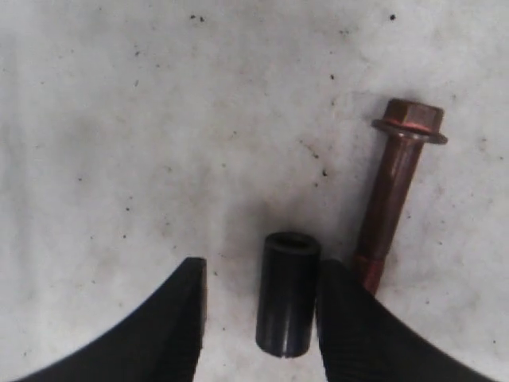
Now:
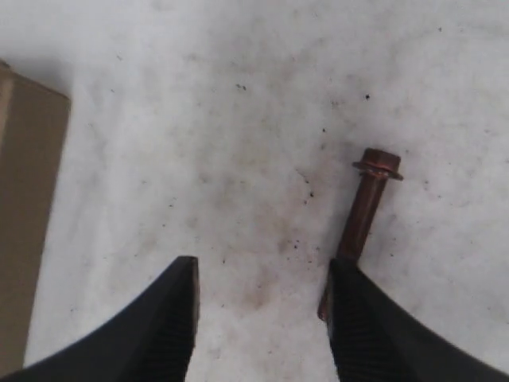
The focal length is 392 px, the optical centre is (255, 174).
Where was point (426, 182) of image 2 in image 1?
[484, 140]
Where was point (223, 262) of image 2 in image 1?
[216, 274]
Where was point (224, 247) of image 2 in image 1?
[212, 254]
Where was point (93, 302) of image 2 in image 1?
[50, 340]
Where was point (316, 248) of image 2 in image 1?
[337, 244]
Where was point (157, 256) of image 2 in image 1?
[123, 276]
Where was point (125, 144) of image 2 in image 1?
[41, 128]
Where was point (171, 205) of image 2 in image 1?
[128, 208]
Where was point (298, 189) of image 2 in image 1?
[305, 167]
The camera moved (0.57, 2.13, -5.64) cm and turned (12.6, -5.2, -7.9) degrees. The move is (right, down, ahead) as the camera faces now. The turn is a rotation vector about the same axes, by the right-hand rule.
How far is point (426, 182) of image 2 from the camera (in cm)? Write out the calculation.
Same point in image 1: (484, 140)
Lens distortion: small
With the camera's turn undone = (484, 140) rotated by (-12.6, 5.2, 7.9) degrees = (535, 264)
Parallax in x = 535 - 426 = 109 px
Pixels from centre = 535 - 255 = 280 px
Depth = (focal length · move right - pixels from centre · move ahead) / parallax = (392 · 0.57 - 280 · (-5.64)) / 109 = (223.44 - (-1579.2)) / 109 = 1802.64 / 109 = 16.5 cm
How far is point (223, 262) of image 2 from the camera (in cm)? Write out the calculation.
Same point in image 1: (216, 274)
Lens distortion: small
With the camera's turn undone = (216, 274) rotated by (-12.6, 5.2, 7.9) degrees = (229, 367)
Parallax in y = 367 - 262 = 105 px
Pixels from centre = 367 - 174 = 193 px
Depth = (focal length · move down - pixels from centre · move ahead) / parallax = (392 · 2.13 - 193 · (-5.64)) / 105 = (834.96 - (-1088.52)) / 105 = 1923.48 / 105 = 18.3 cm
